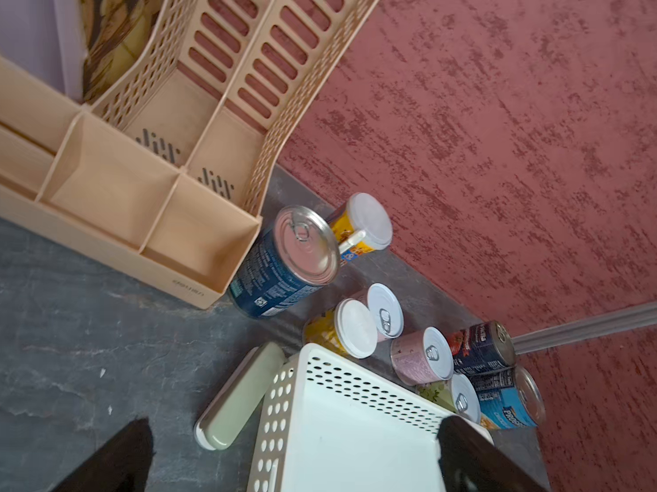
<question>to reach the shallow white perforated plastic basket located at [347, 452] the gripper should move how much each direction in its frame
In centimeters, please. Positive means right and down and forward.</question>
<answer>6.4, 27.0, 16.5</answer>
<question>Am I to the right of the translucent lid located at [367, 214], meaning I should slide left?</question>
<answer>no</answer>
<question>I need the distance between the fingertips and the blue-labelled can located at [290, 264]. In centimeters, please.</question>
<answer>19.2</answer>
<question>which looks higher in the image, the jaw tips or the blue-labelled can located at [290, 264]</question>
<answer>the blue-labelled can located at [290, 264]</answer>
